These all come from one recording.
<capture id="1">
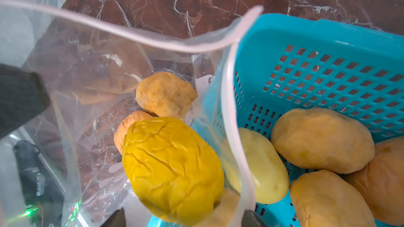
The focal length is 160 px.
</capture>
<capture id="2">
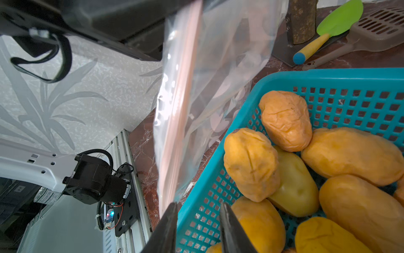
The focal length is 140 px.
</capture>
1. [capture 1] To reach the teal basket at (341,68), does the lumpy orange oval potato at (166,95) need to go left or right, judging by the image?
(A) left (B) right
B
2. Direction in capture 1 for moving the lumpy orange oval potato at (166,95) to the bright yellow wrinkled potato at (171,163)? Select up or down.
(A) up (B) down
B
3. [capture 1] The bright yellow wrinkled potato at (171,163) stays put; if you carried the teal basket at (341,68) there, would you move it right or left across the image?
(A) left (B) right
A
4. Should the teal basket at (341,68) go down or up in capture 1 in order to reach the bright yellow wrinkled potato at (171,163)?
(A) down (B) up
A
